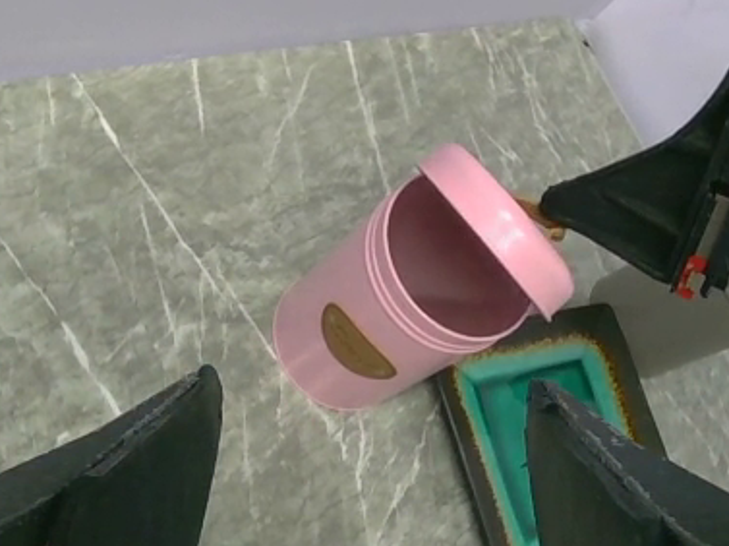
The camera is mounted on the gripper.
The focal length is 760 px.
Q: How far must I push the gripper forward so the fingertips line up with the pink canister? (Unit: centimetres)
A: 19.7 centimetres
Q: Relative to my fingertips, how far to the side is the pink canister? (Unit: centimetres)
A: Right: 2.7 centimetres
